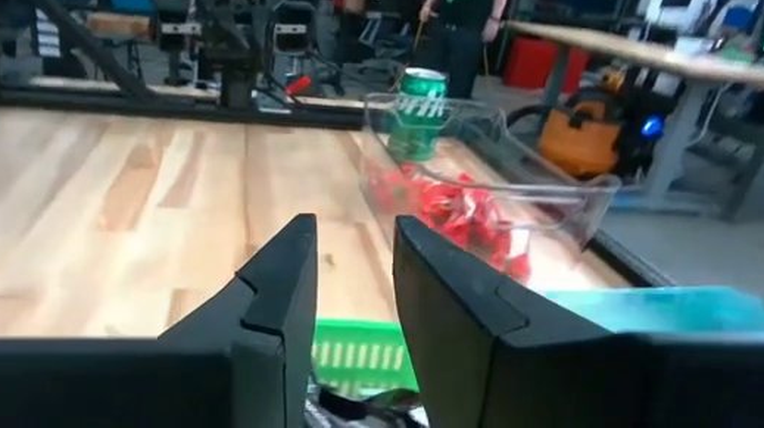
**Question:** Along the approach vector, what's the offset from the TCP to the teal bin seen at <707, 309> (inches)?
**Answer:** 6.7in

**Question:** Give the lateral move that would center the gripper on the teal bin seen at <707, 309>. Report lengths in inches.
**Answer:** 9.8in right

**Question:** If I want the jaws centered on the teal bin seen at <707, 309> vertically in the wrist view, how far up or down do I go (inches)?
**Answer:** 5.9in down

